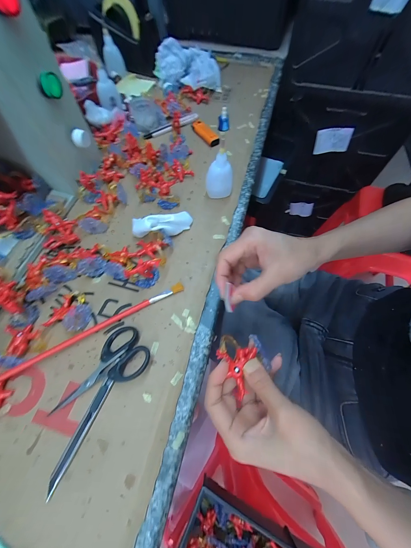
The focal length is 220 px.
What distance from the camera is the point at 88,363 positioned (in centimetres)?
27.6

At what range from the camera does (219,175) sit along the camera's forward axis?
0.356 m

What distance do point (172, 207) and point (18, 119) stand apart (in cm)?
22.8

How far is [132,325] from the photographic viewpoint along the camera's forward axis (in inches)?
11.77

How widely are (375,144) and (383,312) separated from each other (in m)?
0.721

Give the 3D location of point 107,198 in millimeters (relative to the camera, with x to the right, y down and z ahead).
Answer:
(-167, -128, 384)

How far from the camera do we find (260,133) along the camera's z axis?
49.5 cm

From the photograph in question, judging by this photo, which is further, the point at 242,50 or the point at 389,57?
the point at 242,50

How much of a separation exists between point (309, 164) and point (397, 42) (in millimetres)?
342

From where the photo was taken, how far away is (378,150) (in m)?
0.753

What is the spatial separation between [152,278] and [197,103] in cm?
49.2

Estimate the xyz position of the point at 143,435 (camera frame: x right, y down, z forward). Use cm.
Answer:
(-6.8, 17.7, 24.1)

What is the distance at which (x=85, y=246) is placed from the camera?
1.198 ft

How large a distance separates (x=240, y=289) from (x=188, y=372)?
0.129 metres

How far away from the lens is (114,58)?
60.8cm

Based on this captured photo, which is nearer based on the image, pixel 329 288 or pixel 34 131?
pixel 34 131

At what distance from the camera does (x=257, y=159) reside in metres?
0.458

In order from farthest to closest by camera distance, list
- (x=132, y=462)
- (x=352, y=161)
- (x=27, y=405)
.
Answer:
(x=352, y=161) > (x=27, y=405) > (x=132, y=462)

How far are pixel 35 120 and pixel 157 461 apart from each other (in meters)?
0.456

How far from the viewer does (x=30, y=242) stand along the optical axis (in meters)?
0.348

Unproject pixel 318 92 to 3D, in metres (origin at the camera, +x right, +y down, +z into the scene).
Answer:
(0.339, -0.542, 0.664)

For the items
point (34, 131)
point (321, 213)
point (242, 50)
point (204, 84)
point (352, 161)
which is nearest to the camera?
point (34, 131)

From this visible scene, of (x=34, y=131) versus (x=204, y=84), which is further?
(x=204, y=84)
